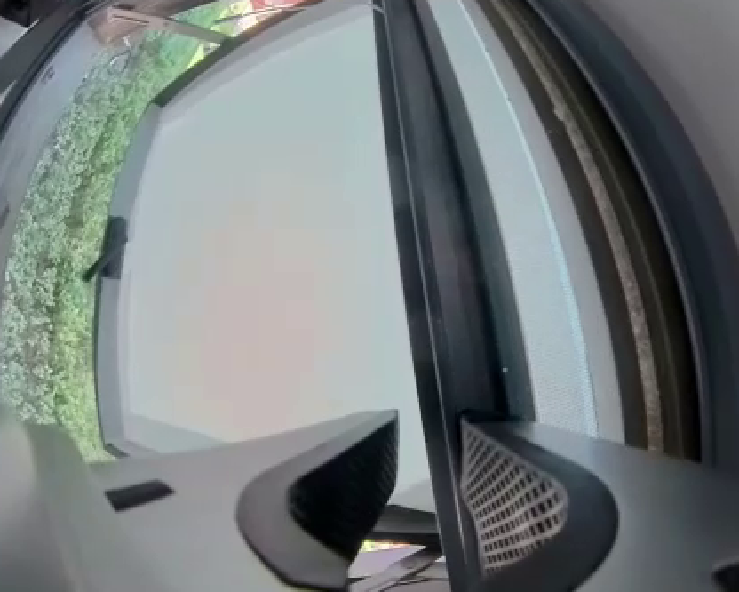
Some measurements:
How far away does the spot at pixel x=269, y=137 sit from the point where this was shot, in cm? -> 36.2 cm.
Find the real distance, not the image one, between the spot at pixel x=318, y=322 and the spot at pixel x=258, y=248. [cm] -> About 13.2 cm, straight-line.
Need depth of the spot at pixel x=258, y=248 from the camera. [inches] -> About 13.1 in.
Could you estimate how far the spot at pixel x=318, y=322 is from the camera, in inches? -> I'd estimate 11.1 in.
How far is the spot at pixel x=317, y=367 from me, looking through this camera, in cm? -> I'd estimate 27.4 cm.
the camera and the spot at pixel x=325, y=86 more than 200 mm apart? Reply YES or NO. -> YES
